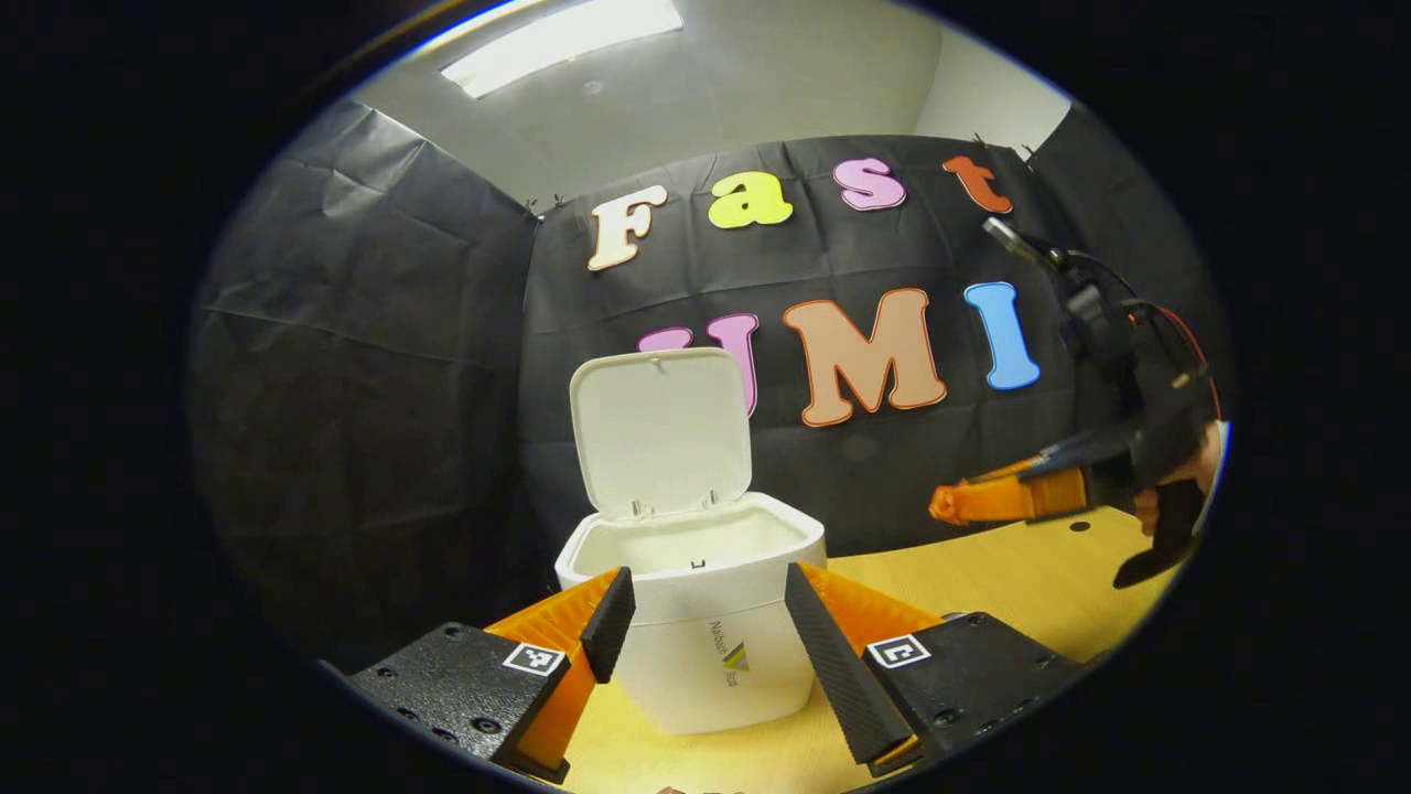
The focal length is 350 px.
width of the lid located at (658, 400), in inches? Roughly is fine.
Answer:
7 inches
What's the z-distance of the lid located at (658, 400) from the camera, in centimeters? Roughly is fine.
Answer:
34 centimeters
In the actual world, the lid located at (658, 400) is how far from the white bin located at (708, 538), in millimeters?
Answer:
174 millimeters
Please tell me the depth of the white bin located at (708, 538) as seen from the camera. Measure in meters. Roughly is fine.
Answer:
0.34 meters
